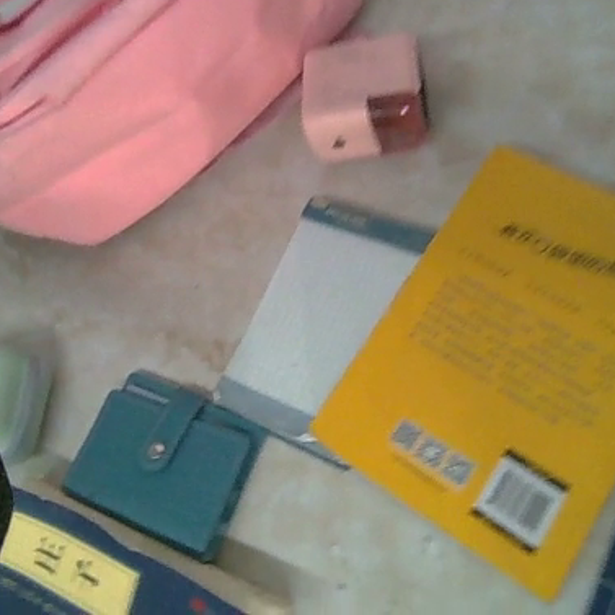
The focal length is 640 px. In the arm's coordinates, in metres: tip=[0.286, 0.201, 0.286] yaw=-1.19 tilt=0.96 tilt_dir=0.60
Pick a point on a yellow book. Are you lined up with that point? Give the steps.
Yellow book: pixel (529, 354)
Where the gripper would land, going straight down: (477, 535)
Offset right in the image: about 0.037 m
Offset up in the image: about 0.087 m
Image right, in the arm's axes = (cos(yaw), sin(yaw)) = (cos(-1.19), sin(-1.19)) = (0.372, -0.928)
Image up, in the arm's axes = (-sin(yaw), cos(yaw)) = (0.928, 0.372)
Move = offset right * image right + offset up * image up = 0.037 * (0.372, -0.928) + 0.087 * (0.928, 0.372) = (0.095, -0.002) m
New position = tip + move = (0.286, 0.201) + (0.095, -0.002) = (0.381, 0.199) m
Length of the move = sqrt(0.095^2 + (-0.002)^2) = 0.095 m
Lined up (within 0.02 m)? 0.095 >= 0.02, so no
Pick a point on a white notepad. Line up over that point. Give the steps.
White notepad: pixel (325, 323)
Where the gripper would land, going straight down: (477, 535)
Offset right in the image: about -0.078 m
Offset up in the image: about 0.118 m
Image right, in the arm's axes = (cos(yaw), sin(yaw)) = (cos(-1.19), sin(-1.19)) = (0.372, -0.928)
Image up, in the arm's axes = (-sin(yaw), cos(yaw)) = (0.928, 0.372)
Move = offset right * image right + offset up * image up = -0.078 * (0.372, -0.928) + 0.118 * (0.928, 0.372) = (0.080, 0.116) m
New position = tip + move = (0.286, 0.201) + (0.080, 0.116) = (0.366, 0.317) m
Length of the move = sqrt(0.080^2 + 0.116^2) = 0.141 m
Lined up already (within 0.02 m)? 0.141 >= 0.02, so no
